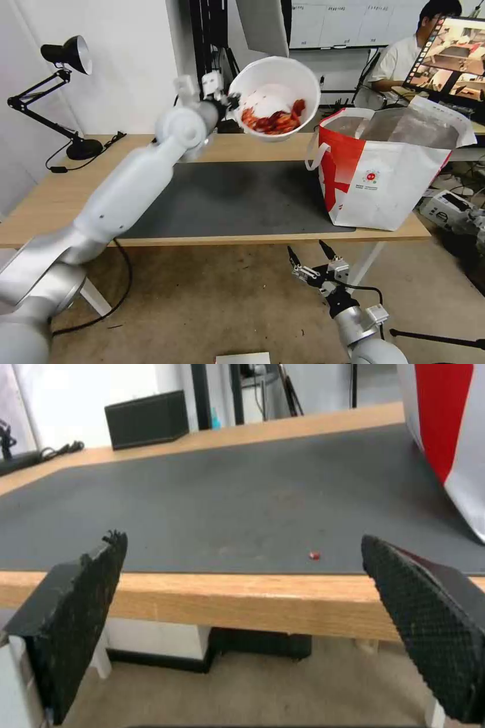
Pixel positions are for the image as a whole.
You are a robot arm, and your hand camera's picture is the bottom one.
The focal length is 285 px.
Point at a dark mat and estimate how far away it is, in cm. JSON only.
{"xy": [222, 490], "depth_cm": 39.8}
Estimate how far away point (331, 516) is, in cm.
29.5
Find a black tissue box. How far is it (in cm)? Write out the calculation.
Location: (146, 420)
Opposite edges: (108, 428), (186, 413)
Span in the image = sqrt((186 - 108)**2 + (428 - 413)**2) = 79 px
True span ~ 23.3 cm
Distance from the camera = focal length * true span / span in the image = 285 * 23.3 / 79 = 84.1 cm
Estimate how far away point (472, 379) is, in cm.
19.4
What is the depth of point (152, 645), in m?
1.283
